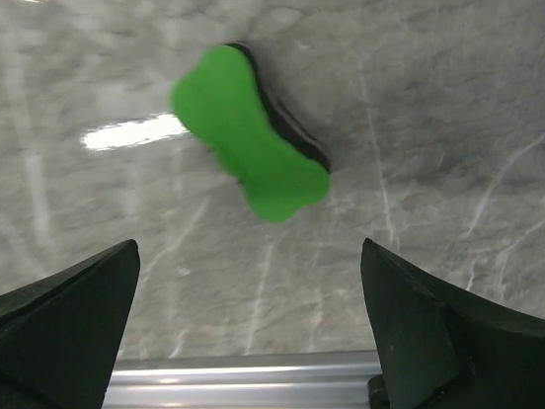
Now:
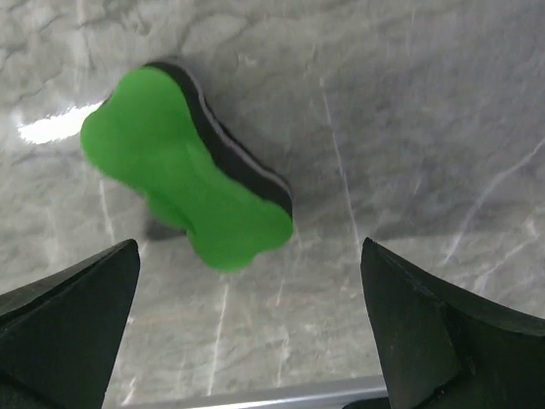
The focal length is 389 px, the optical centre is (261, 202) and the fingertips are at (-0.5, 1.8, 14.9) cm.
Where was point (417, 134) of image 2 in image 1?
[440, 112]
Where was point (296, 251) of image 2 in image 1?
[332, 215]
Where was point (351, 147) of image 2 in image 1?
[383, 121]
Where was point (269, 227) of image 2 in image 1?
[310, 190]
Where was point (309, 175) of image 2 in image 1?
[346, 145]
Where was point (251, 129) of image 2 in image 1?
[300, 102]
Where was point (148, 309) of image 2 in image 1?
[201, 263]
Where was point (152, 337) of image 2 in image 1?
[202, 291]
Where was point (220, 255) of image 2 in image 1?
[268, 211]
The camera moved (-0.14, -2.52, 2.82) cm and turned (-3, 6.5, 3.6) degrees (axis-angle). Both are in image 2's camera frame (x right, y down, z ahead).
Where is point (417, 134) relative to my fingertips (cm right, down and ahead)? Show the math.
Match in image 1: (440, 112)
Lens distortion: small
Corrected for the turn = (440, 112) rotated by (3, -6.5, -3.6) degrees = (385, 85)
Disparity in y = 85 - 134 = -49 px
Pixels from centre = 85 - 202 = -117 px
Depth = (focal length * move down - pixels from centre * move ahead) / disparity = (389 * (-2.52) - (-117) * 2.82) / (-49) = (-980.28 - (-329.94)) / (-49) = -650.34 / (-49) = 13.3 cm
Right of the camera = (x - centre x) * depth / focal length = (417 - 261) * 13.3 / 389 = 5.3 cm
Down from the camera = (y - centre y) * depth / focal length = (134 - 202) * 13.3 / 389 = -2.3 cm
Offset = (right, down, depth) - fingertips = (5.3, -2.3, 13.3) - (-0.5, 1.8, 14.9) = (5.8, -4.1, -1.6) cm
Between the fingers? no
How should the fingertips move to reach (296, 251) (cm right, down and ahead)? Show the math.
Match in image 1: (332, 215)
Lens distortion: small
Corrected for the turn = (332, 215) rotated by (3, -6.5, -3.6) degrees = (287, 192)
Disparity in y = 192 - 251 = -59 px
Pixels from centre = 192 - 202 = -10 px
Depth = (focal length * move down - pixels from centre * move ahead) / disparity = (389 * (-2.52) - (-10) * 2.82) / (-59) = (-980.28 - (-28.2)) / (-59) = -952.08 / (-59) = 16.1 cm
Right of the camera = (x - centre x) * depth / focal length = (296 - 261) * 16.1 / 389 = 1.4 cm
Down from the camera = (y - centre y) * depth / focal length = (251 - 202) * 16.1 / 389 = 2.0 cm
Offset = (right, down, depth) - fingertips = (1.4, 2.0, 16.1) - (-0.5, 1.8, 14.9) = (1.9, 0.2, 1.2) cm
Between the fingers? maybe
